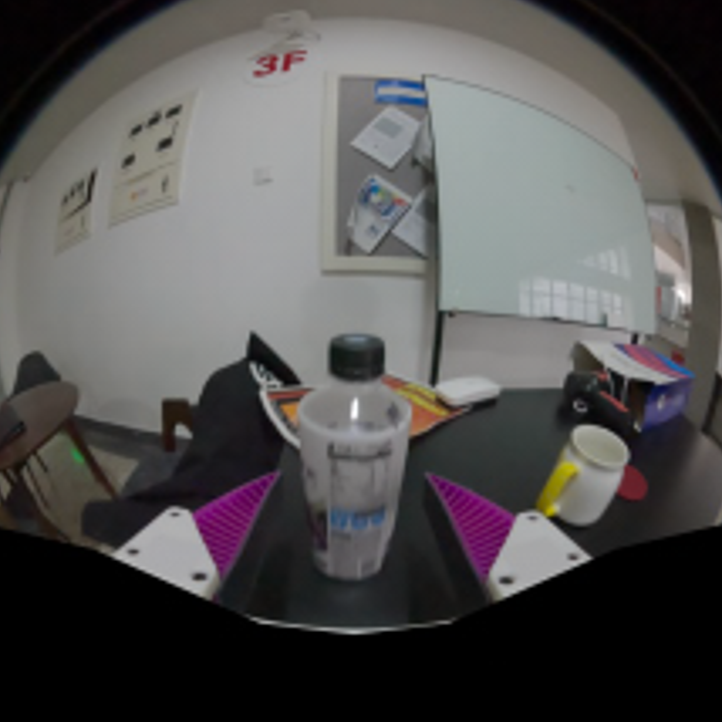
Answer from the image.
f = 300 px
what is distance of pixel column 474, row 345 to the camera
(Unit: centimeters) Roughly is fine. Close to 128 centimeters.
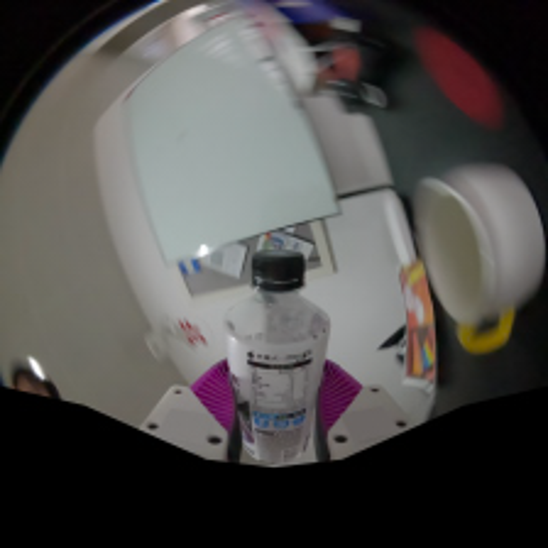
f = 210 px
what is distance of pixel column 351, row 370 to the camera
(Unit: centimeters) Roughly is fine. Close to 147 centimeters.
